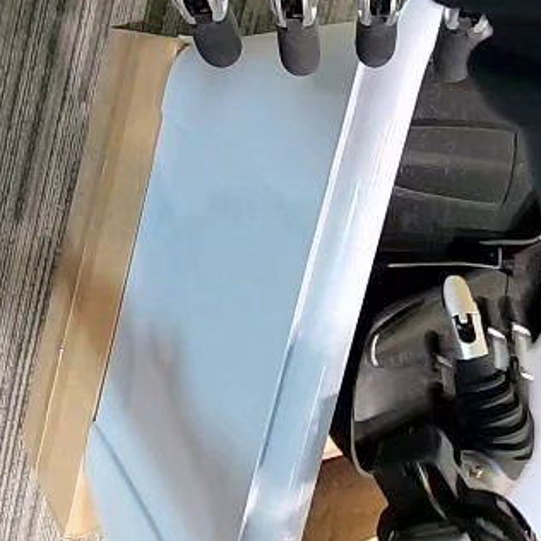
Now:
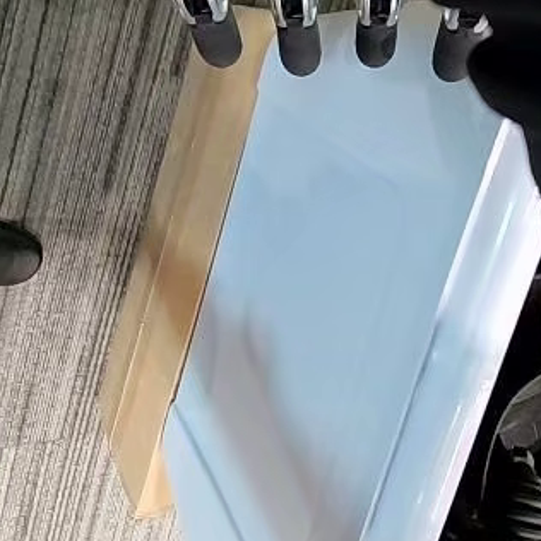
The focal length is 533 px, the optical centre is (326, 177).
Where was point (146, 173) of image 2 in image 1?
[59, 199]
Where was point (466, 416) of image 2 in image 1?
[325, 390]
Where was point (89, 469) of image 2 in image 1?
[18, 503]
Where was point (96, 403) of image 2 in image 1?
[20, 435]
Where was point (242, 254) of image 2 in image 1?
[152, 271]
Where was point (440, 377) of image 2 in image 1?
[303, 359]
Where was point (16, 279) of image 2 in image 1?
out of view
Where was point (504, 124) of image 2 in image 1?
[340, 141]
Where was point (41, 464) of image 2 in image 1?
out of view
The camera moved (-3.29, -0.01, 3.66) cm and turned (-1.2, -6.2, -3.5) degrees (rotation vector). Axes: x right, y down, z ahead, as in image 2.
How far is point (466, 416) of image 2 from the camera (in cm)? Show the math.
Match in image 1: (325, 390)
Lens distortion: small
Without the rotation = (325, 390) rotated by (1.2, 6.2, 3.5) degrees = (370, 379)
Disparity in x = 370 - 466 = -96 px
Pixels from centre = 370 - 326 = 44 px
Depth = (focal length · move right - pixels from centre · move ahead) / disparity = (533 · (-3.29) - 44 · 3.66) / (-96) = (-1753.57 - 161.04) / (-96) = -1914.61 / (-96) = 19.9 cm
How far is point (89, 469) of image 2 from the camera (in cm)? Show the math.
Match in image 1: (18, 503)
Lens distortion: small
Without the rotation = (18, 503) rotated by (1.2, 6.2, 3.5) degrees = (76, 454)
Disparity in y = 454 - 469 = -15 px
Pixels from centre = 454 - 177 = 277 px
Depth = (focal length · move down - pixels from centre · move ahead) / disparity = (533 · (-0.01) - 277 · 3.66) / (-15) = (-5.33 - 1013.82) / (-15) = -1019.15 / (-15) = 67.9 cm
